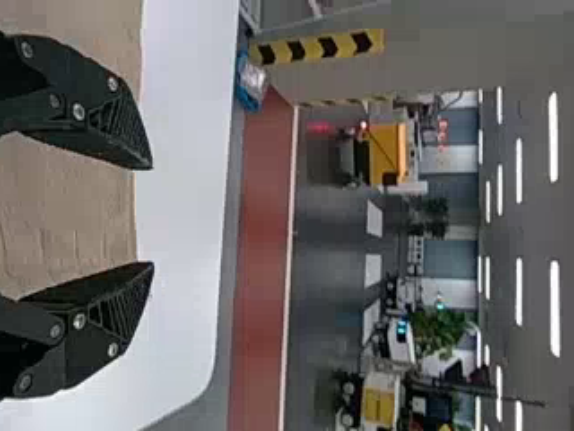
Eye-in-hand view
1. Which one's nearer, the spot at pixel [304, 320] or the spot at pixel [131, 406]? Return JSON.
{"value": "spot at pixel [131, 406]"}
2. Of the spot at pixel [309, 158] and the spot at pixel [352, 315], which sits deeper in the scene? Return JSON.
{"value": "spot at pixel [352, 315]"}
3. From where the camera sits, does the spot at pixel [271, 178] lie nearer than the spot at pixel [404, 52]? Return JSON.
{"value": false}
